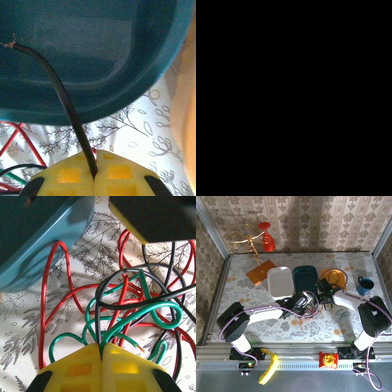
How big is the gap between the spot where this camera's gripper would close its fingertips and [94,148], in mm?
34

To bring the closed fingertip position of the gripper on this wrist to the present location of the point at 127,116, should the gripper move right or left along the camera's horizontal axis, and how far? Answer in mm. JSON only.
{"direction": "right", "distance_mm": 25}

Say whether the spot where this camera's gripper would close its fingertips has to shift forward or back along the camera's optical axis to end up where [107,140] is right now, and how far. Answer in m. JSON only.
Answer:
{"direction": "forward", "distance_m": 0.033}

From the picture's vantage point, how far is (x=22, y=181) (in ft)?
0.43

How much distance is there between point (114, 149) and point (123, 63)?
2.61 inches

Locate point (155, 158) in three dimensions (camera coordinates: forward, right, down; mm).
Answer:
(121, 43, 46)

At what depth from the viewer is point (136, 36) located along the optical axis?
4.33 inches

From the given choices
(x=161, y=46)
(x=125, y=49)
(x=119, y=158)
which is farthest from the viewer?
(x=125, y=49)

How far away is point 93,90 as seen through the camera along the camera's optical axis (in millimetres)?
119

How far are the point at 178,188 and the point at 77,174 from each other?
0.09 metres

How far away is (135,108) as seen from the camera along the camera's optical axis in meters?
0.12

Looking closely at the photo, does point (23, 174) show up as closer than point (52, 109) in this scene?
No

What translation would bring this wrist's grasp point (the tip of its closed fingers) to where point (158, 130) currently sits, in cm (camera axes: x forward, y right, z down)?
(2.6, 4.7, -1.1)

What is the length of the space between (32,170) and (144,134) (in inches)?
3.98

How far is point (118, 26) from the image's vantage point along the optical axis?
0.12 m

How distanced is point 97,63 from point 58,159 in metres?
0.09

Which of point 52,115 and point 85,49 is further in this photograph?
point 85,49

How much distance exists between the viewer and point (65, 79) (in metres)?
0.13

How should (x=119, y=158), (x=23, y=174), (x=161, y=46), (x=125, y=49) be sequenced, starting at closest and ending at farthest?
1. (x=161, y=46)
2. (x=119, y=158)
3. (x=125, y=49)
4. (x=23, y=174)

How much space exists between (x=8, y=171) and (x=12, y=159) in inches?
0.48

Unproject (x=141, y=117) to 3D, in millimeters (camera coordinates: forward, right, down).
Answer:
(121, 33, 15)

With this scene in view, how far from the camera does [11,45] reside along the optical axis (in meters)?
0.13

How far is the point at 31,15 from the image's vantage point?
0.426ft

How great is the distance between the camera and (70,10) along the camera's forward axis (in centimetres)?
12.4

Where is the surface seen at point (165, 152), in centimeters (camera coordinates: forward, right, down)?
(11.9, 5.0, 4.0)

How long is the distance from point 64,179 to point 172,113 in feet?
0.26
